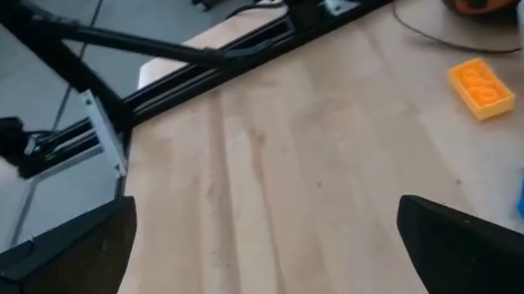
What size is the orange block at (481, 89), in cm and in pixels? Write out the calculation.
True size ≈ 6.7 cm
Edge pixels: (462, 64), (501, 114)
Apparent size = √((501 - 462)² + (114 - 64)²) = 63 px
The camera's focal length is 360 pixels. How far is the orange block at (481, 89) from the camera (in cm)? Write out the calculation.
Distance = focal length · true size / apparent size = 360 · 6.7 / 63 = 38.3 cm
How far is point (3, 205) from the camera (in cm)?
242.8
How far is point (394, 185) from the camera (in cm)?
36.2
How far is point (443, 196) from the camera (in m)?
0.333
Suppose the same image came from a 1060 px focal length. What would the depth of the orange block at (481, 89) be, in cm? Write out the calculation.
Distance = focal length · true size / apparent size = 1060 · 6.7 / 63 = 112.7 cm
